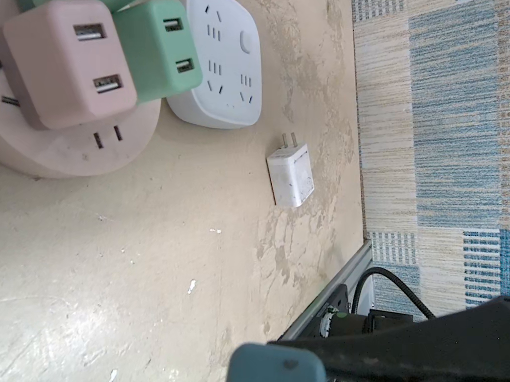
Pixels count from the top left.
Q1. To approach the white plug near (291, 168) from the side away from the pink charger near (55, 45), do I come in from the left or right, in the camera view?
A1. right

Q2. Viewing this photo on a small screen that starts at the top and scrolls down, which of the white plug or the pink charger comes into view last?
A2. the white plug

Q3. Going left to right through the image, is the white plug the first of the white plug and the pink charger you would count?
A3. no

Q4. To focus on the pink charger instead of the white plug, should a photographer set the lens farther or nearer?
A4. nearer

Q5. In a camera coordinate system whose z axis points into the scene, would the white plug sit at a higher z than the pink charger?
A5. yes

